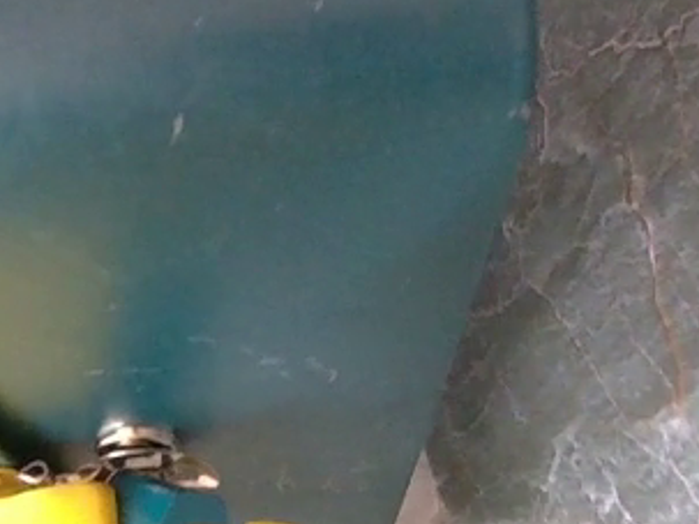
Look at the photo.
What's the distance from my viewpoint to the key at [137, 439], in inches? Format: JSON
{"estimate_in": 4.6}

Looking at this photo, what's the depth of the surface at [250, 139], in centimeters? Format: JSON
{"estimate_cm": 6.7}

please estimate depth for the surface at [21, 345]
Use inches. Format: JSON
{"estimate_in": 3.6}

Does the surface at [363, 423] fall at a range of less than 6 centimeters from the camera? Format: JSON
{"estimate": false}

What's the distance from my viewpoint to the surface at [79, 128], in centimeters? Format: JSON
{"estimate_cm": 6.3}

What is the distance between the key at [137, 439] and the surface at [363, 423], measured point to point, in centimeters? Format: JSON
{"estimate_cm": 3.0}

